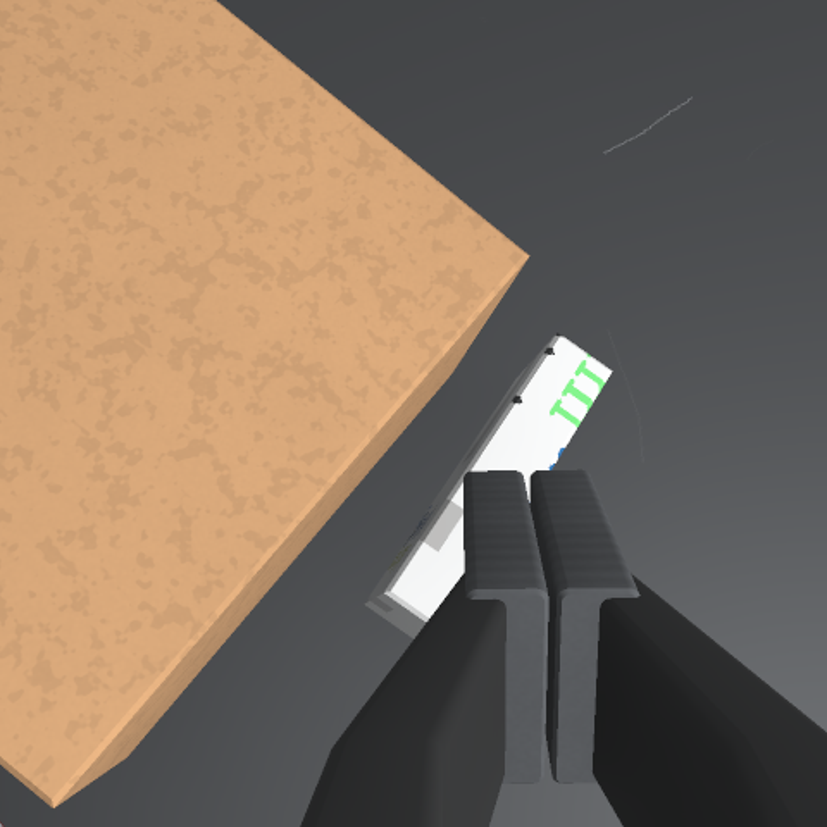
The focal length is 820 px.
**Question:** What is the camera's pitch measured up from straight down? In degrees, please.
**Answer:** 20 degrees

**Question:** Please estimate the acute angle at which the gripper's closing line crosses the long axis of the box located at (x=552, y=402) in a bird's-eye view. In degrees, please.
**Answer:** 56 degrees

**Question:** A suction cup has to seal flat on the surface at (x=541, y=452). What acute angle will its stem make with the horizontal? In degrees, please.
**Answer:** 90 degrees

